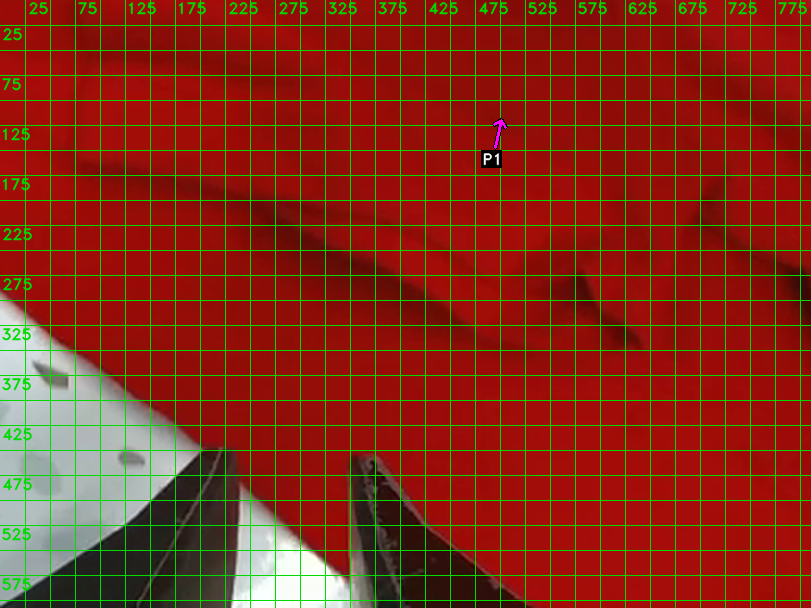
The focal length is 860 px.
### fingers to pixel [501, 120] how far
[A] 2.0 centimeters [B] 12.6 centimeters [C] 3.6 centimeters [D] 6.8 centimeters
[B]

